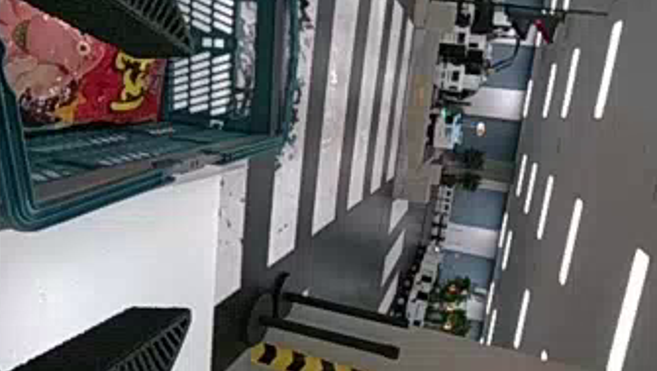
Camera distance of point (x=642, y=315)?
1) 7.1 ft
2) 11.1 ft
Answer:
2
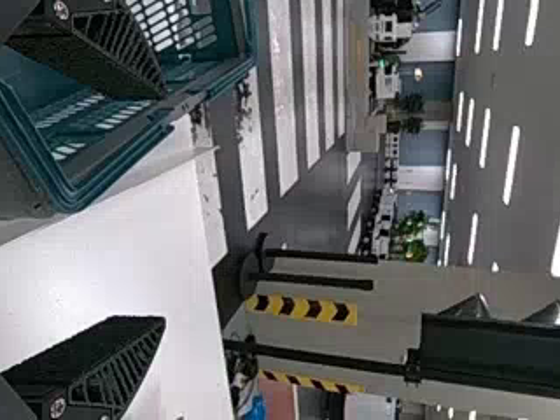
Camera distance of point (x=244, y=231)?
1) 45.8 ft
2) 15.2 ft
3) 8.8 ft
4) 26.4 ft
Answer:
3
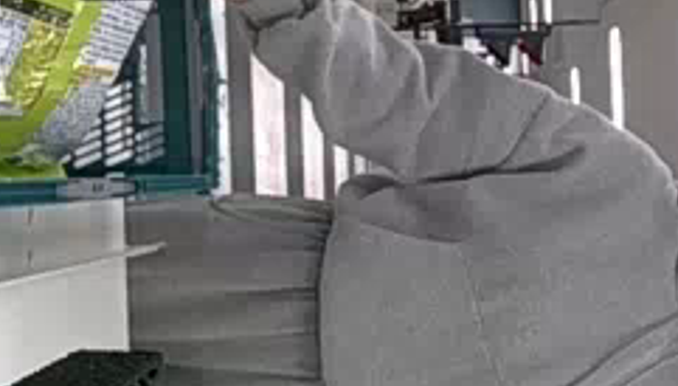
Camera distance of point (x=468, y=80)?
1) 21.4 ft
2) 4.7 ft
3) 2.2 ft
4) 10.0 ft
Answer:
3
